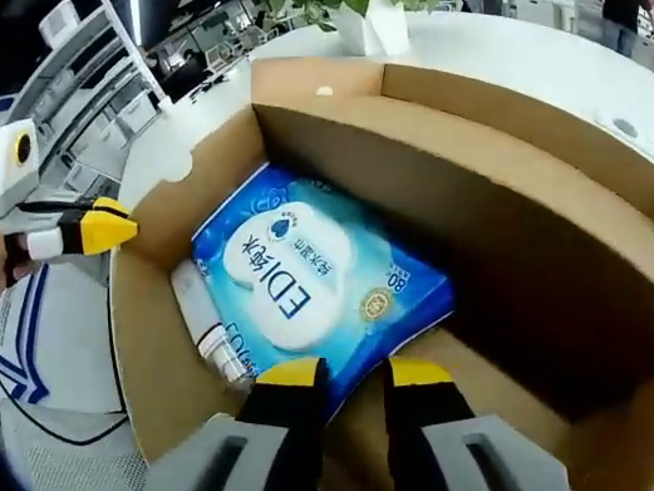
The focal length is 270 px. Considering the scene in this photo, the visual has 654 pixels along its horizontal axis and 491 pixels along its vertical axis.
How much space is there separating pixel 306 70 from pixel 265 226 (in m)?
0.142

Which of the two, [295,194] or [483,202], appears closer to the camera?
[483,202]

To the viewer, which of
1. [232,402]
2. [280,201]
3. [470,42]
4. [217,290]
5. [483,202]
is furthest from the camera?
[470,42]

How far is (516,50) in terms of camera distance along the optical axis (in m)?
0.287

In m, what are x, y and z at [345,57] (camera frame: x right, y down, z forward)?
(0.029, -0.394, 0.452)

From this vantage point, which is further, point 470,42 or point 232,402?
point 470,42

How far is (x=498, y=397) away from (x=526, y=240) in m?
0.085

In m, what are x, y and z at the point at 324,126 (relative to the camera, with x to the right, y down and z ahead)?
(-0.002, -0.061, 0.127)

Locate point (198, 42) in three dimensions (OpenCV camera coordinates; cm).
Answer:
(-285.0, -423.3, 385.7)

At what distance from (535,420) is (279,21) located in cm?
628.8

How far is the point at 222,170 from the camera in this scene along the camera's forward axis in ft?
0.633

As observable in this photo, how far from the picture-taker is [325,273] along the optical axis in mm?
140

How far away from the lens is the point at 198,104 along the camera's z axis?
723mm

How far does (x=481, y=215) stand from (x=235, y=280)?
5.71 inches

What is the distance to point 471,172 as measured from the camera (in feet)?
0.240

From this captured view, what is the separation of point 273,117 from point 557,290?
188 mm

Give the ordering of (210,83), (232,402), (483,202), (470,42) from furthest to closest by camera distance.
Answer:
1. (210,83)
2. (470,42)
3. (232,402)
4. (483,202)

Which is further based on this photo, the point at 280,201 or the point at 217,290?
the point at 280,201

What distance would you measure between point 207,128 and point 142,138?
825 mm

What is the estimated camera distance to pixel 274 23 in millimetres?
3970

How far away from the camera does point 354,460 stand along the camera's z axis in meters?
0.103

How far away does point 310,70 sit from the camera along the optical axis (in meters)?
0.198

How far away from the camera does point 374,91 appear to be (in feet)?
0.804
